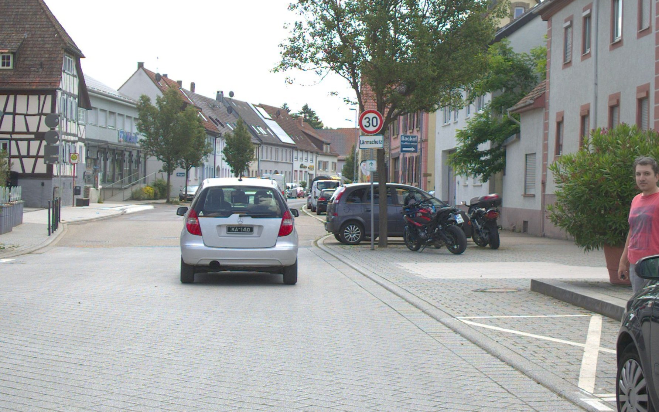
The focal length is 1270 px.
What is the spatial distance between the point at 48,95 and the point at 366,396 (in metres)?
63.0

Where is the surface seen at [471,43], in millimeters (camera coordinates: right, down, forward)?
(3362, -3808, 29914)

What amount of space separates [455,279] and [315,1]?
1317 centimetres

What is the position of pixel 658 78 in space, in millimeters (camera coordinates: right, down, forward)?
(7437, -2874, 28695)

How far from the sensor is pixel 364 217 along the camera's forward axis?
1311 inches

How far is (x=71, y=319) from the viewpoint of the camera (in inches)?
530

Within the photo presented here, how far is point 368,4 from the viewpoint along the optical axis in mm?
31478

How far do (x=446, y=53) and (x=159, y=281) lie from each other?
13060mm

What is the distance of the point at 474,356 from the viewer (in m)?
11.1

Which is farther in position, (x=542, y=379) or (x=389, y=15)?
(x=389, y=15)

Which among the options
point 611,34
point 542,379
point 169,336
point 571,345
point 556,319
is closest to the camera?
point 542,379

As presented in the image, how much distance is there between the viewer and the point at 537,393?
8992mm

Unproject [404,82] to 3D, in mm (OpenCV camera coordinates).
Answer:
(1922, -3131, 32459)

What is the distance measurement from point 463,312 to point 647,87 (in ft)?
55.1

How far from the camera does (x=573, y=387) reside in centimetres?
914

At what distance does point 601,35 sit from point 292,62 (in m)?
8.74

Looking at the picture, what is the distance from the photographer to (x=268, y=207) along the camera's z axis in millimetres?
18278

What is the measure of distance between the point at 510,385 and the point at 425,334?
3293mm

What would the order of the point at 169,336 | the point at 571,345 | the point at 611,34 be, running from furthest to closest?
the point at 611,34, the point at 169,336, the point at 571,345

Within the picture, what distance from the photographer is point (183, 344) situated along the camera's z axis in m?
11.6

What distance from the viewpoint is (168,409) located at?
8.41 meters

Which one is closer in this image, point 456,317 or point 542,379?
point 542,379

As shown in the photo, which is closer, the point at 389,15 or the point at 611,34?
the point at 389,15
